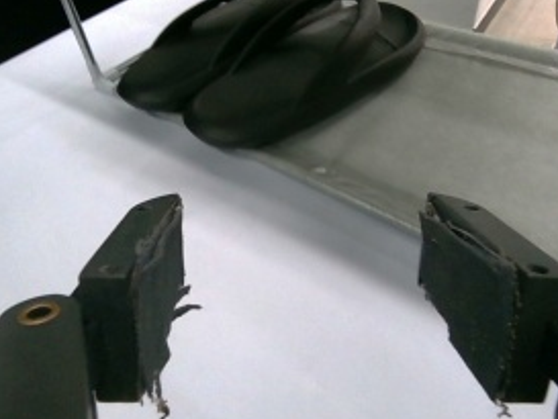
Query: Tell me which of the black sandals at pixel x=272, y=52 and the spot at x=133, y=15 sits nearer to the lens.
[A] the black sandals at pixel x=272, y=52 [B] the spot at x=133, y=15
Result: A
Query: The spot at x=415, y=148 vs the spot at x=101, y=287: is the first one nearer the camera?
[A] Yes [B] No
Result: B
Query: Need the farther of the spot at x=321, y=276 and the spot at x=332, y=92 from the camera.
[A] the spot at x=321, y=276 [B] the spot at x=332, y=92
Result: B
Query: Please report the distance between the lens and the spot at x=321, y=174.
[A] 0.081m [B] 0.165m [C] 0.336m [D] 0.040m
Result: C
Query: In this picture, how far from the camera is the spot at x=509, y=95?
[A] 0.677m [B] 0.214m [C] 0.381m [D] 1.205m
Result: C
Query: Could you work out the distance between the spot at x=133, y=15 and the black sandals at pixel x=272, y=52?
[A] 0.272m [B] 0.680m [C] 0.430m [D] 0.172m
Result: A
